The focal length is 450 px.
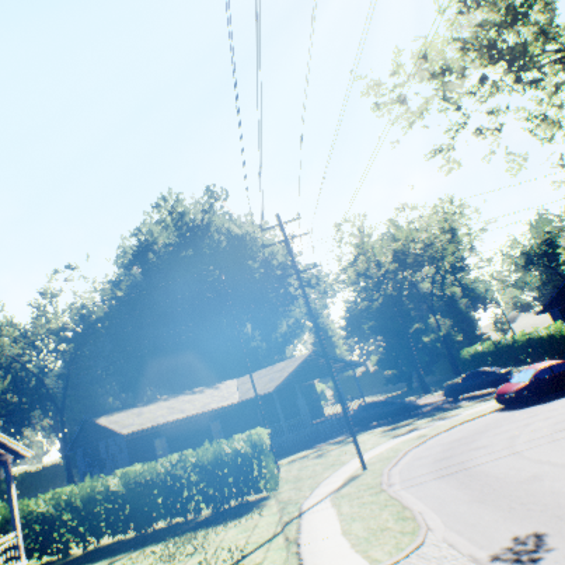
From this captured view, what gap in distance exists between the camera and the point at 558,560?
8134 mm

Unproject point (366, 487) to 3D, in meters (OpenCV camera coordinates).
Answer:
(2.82, 7.15, 16.14)

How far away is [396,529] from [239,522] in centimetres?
725

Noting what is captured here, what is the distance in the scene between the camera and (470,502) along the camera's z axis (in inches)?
478

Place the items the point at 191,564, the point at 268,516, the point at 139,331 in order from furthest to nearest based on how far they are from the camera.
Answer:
the point at 139,331, the point at 268,516, the point at 191,564

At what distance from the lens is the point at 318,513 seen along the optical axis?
14.4 metres

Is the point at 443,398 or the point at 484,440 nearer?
the point at 484,440

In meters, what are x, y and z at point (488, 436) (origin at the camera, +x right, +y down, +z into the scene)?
(8.21, 6.28, 19.44)

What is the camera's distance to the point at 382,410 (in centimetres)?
3353

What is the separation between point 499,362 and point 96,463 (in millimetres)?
45344

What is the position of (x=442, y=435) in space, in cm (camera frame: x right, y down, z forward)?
(750, 735, 2268)

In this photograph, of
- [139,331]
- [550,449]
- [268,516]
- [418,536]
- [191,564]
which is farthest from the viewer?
[139,331]

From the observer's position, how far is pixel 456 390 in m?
35.4

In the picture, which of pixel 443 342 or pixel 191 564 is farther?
pixel 443 342

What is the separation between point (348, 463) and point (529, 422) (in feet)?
25.4

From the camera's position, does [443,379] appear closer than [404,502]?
No

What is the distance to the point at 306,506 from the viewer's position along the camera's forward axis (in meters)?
15.7

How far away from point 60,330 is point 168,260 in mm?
16257

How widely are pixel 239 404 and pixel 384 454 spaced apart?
60.2 feet

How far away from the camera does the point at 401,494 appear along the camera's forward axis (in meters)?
14.6

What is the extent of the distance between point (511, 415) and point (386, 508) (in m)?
12.4

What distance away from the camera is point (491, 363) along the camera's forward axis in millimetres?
57359

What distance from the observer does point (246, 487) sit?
19224mm
